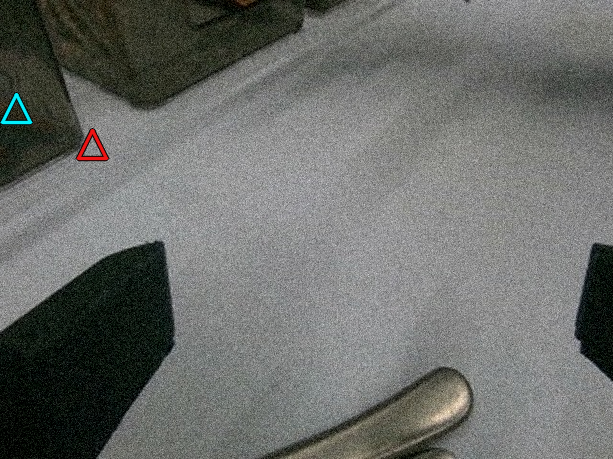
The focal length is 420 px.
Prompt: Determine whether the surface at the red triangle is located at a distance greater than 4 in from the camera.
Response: Yes

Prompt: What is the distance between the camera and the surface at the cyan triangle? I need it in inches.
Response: Approx. 6.5 in

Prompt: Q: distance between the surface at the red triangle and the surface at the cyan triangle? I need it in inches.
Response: Approx. 1.5 in

